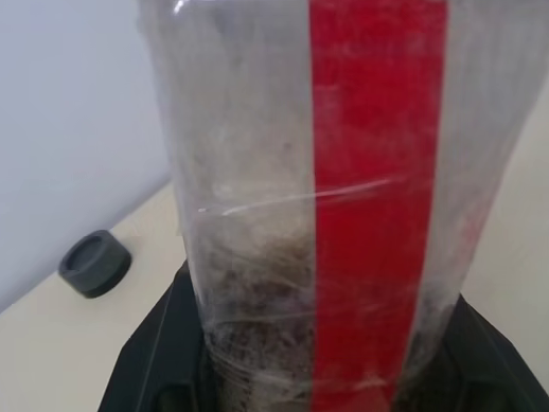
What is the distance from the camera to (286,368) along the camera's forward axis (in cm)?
5.8

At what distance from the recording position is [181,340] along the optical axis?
60mm

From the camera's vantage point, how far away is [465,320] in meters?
0.068

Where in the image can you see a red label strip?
(373, 198)

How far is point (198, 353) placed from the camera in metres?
0.058

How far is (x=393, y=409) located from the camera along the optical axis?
0.206 feet

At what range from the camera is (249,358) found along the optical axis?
0.058 metres

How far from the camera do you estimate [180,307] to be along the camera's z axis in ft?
0.217
